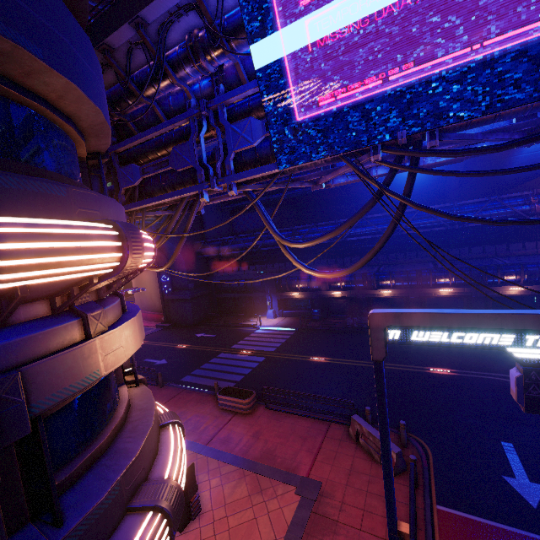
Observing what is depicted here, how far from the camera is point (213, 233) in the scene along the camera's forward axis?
38.1 m

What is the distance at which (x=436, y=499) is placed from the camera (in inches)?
355

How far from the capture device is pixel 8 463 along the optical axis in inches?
133

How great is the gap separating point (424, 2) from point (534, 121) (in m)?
3.80

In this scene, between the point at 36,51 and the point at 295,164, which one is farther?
the point at 295,164

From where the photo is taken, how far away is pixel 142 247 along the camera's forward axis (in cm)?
452

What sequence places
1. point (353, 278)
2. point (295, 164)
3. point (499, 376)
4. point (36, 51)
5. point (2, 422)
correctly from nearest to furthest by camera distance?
point (2, 422) → point (36, 51) → point (295, 164) → point (499, 376) → point (353, 278)

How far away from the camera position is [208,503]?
379 inches

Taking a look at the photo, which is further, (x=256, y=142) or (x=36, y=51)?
(x=256, y=142)

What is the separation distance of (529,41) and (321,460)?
43.7 ft

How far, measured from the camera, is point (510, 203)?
21766 mm

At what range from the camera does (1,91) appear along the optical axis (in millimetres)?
3861

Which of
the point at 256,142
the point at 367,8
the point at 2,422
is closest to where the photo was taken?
the point at 2,422

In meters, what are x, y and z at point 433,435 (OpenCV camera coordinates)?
(7.11, 7.22, 11.76)

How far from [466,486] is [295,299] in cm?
2413

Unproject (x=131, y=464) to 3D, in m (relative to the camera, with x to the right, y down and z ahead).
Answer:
(-2.41, 3.38, 4.70)

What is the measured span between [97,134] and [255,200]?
411 cm

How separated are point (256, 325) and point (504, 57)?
28883 mm

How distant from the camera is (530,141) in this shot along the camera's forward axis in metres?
5.00

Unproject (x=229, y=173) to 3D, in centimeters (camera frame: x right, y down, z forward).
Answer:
(-117, -277, 775)

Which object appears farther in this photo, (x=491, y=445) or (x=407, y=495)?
(x=491, y=445)

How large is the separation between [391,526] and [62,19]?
11.2 metres

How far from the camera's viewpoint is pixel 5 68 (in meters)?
3.71
